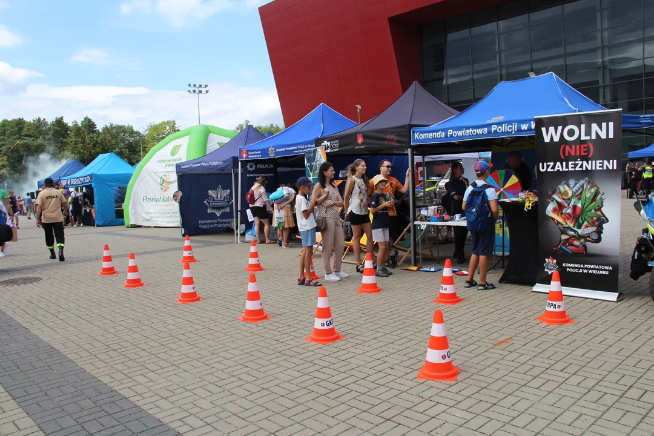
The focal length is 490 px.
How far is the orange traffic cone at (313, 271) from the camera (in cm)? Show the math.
Opposite edges: (310, 259), (318, 279)
Physical size: about 37.3 cm
Apparent size = sqrt((318 - 310)^2 + (279 - 259)^2) = 22 px
Distance from the camera = focal length * physical size / apparent size = 490 * 37.3 / 22 = 830.8 cm
